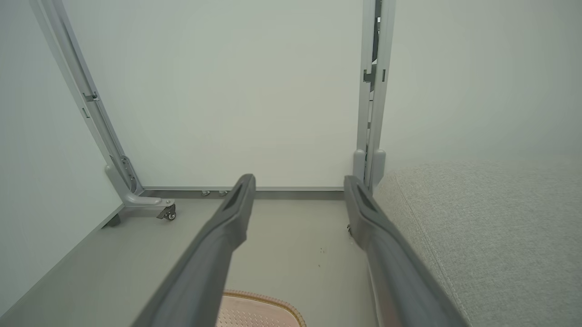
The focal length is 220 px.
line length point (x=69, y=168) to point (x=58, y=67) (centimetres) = 32.1
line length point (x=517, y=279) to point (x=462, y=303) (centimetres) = 6.3
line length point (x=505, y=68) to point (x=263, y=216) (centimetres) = 91.2
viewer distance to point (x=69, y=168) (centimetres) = 69.4
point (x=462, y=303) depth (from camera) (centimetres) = 23.1
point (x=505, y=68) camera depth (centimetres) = 61.5
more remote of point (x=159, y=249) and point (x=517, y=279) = point (x=159, y=249)
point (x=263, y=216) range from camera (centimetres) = 88.0
